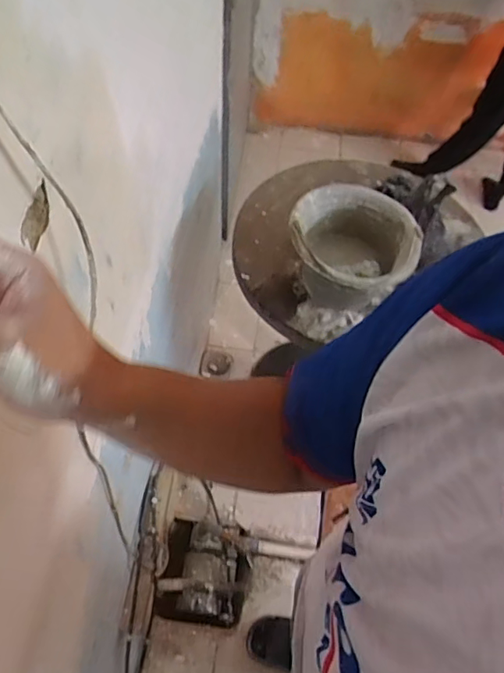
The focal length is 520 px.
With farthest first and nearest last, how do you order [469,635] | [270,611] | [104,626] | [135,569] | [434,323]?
[270,611] > [135,569] > [104,626] > [434,323] > [469,635]

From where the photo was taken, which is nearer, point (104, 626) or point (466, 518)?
point (466, 518)

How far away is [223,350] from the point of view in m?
1.909

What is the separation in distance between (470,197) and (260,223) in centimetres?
175.6

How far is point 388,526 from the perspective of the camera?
11.16 inches

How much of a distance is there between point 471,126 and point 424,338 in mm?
2484

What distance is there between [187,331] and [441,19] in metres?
1.652

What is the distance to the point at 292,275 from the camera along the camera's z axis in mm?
1140

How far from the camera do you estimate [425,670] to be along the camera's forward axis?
245mm

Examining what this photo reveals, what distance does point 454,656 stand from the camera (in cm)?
22.8

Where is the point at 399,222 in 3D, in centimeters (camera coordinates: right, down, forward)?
(29.9, -23.1, 104.5)

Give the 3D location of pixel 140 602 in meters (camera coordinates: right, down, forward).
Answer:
(-0.249, 0.591, 1.149)

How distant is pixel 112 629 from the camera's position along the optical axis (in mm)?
1030

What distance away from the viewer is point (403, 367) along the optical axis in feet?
0.963

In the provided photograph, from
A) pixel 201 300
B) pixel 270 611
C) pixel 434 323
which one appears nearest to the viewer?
pixel 434 323

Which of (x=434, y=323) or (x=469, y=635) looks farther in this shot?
(x=434, y=323)

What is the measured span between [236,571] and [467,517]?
54.29 inches

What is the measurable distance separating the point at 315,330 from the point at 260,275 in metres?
0.181

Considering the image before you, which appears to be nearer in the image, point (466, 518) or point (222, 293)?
point (466, 518)

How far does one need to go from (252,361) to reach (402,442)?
1644 millimetres

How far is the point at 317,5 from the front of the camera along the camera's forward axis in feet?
7.178

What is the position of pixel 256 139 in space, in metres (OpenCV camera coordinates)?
(0.021, -0.987, 2.587)

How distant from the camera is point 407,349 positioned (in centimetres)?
29.1
